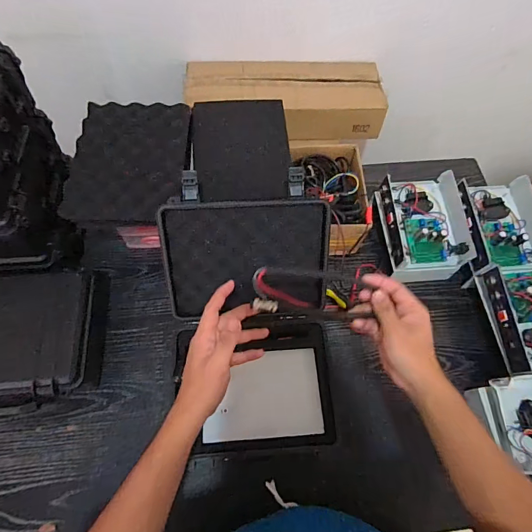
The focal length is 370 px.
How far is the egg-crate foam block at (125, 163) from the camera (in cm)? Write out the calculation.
Opposite edges: (70, 163), (186, 163)
True size: about 21.4 cm
Size in the image = 186 - 70 = 116 px
Distance from the camera = focal length * true size / size in the image = 370 * 21.4 / 116 = 68.3 cm
